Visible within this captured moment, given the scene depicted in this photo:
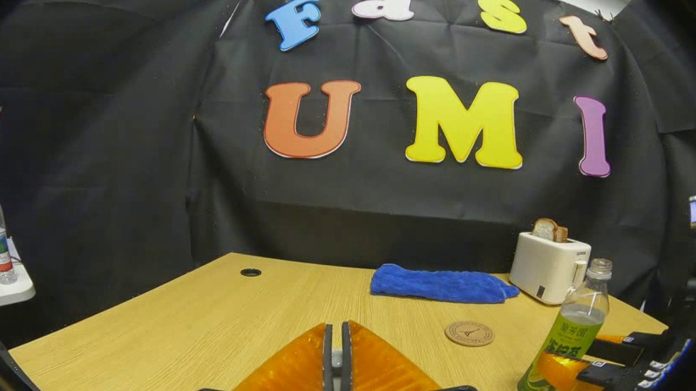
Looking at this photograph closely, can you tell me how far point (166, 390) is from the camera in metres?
0.173

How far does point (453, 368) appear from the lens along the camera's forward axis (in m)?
0.288

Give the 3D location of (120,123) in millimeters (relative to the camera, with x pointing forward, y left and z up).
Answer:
(609, 716, 282)

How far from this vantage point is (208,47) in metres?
0.872

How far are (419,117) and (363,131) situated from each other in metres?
0.176

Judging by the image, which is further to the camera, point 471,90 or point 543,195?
point 471,90

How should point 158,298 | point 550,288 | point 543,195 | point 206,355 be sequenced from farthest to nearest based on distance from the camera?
point 543,195 > point 550,288 > point 158,298 > point 206,355

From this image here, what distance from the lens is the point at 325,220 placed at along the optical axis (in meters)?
0.792

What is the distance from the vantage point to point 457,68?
28.86 inches

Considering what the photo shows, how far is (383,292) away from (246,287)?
1.042 feet

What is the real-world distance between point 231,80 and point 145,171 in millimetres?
498

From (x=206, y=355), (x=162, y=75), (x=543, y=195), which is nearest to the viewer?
(x=206, y=355)

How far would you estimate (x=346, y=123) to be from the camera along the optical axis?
81.1 cm

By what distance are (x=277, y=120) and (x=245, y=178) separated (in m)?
0.245

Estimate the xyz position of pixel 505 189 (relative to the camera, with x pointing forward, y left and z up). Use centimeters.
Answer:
(68.0, -44.9, 2.8)

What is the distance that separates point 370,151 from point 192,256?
0.766 meters

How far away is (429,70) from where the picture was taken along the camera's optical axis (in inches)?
29.81

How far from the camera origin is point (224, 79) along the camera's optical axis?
0.889 m

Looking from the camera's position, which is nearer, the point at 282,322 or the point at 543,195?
the point at 282,322

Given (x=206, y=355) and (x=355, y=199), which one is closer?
(x=206, y=355)

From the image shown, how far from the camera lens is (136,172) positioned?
0.681 meters

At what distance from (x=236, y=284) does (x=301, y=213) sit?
1.055 feet

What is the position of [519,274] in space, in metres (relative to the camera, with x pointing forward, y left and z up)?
(0.591, -0.461, -0.229)
